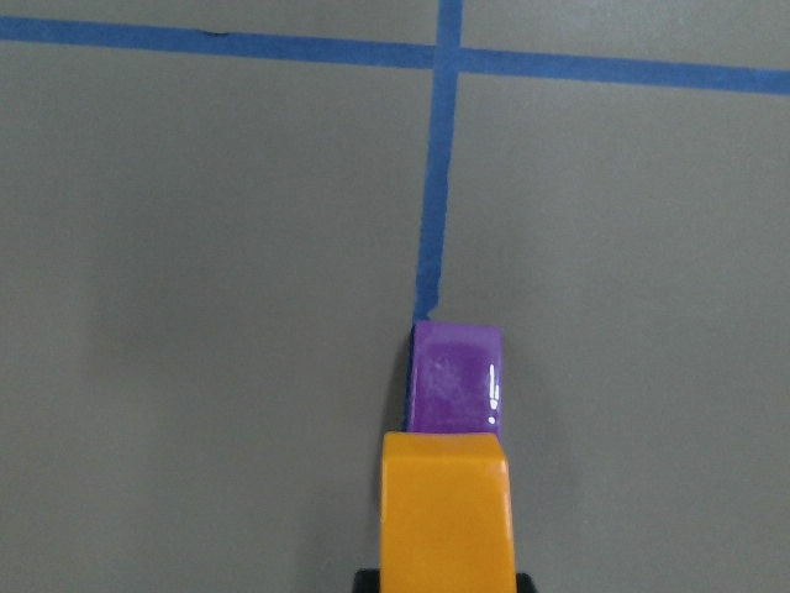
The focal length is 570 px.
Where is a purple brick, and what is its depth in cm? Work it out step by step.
Pixel: (457, 358)
Edges: (411, 375), (500, 382)
Size in pixels = √((500 - 411)² + (382 - 375)²) = 89 px
Real size ≈ 3.1 cm
Distance from the camera = focal length × real size / size in pixels = 570 × 3.1 / 89 = 19.9 cm
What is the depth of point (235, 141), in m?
0.230
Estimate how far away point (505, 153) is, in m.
0.227
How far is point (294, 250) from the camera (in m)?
0.228
